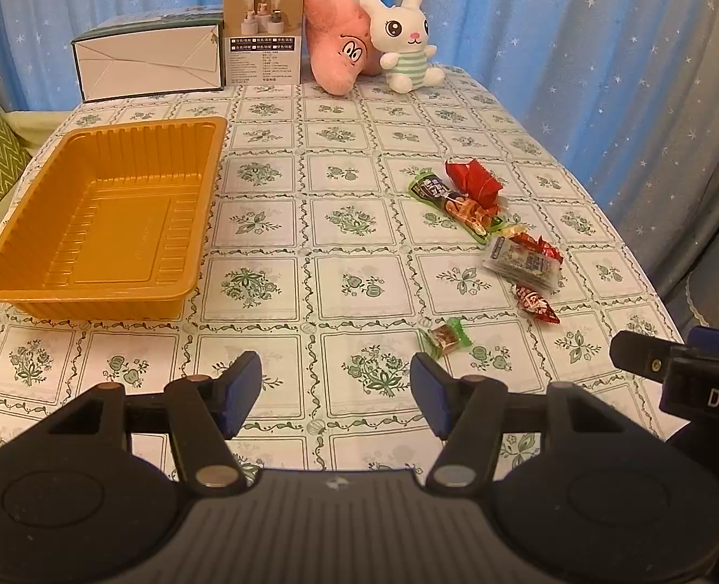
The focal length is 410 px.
| depth at pixel column 427, row 312 (millimetres) | 359 |
| the red candy at column 538, row 302 camera depth (millimetres) | 357 |
| 3D distance between the tall carton at column 264, row 38 and the red candy at column 538, row 302 (millimetres) | 577 |
| distance from the white bunny plush at column 404, row 46 to the white box at column 148, row 58 (millimetres) | 436 |
| the red packet at column 475, row 179 camera depth (millimetres) | 423 |
| distance from camera to the white bunny plush at column 404, row 46 (millimetres) | 591 |
| depth at pixel column 353, row 311 (millimetres) | 352 |
